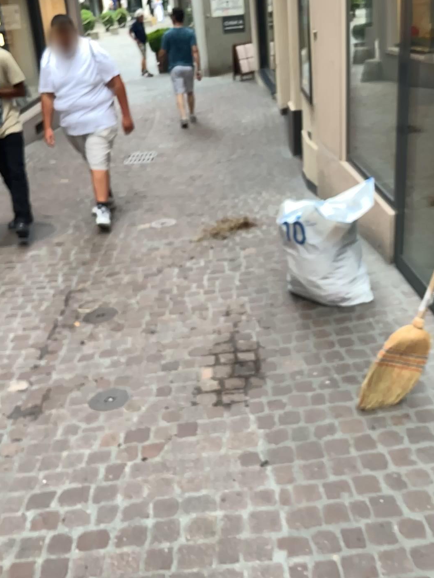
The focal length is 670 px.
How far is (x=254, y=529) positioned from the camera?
7.09 feet

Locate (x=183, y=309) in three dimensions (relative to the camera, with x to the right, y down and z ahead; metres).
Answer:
(-0.19, 0.12, 3.80)

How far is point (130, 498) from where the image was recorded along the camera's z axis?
93.4 inches

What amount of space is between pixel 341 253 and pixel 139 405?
131 centimetres

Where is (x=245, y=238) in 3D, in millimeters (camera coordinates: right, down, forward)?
(204, -364, 4762)

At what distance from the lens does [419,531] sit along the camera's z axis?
6.79ft

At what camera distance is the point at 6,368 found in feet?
11.1

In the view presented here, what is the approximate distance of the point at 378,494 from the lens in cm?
224

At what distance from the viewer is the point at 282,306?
3642mm

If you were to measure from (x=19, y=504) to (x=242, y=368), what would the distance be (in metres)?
1.16

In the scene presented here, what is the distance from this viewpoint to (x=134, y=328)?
3.67 m

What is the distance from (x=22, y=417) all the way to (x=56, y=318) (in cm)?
104

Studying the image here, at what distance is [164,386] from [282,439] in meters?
0.70

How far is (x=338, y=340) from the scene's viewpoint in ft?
10.6

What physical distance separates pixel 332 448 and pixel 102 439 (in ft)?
3.03

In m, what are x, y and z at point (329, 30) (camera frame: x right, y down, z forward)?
(0.79, -1.82, 4.65)

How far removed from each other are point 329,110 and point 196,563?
358cm

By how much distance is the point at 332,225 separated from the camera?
3.34m
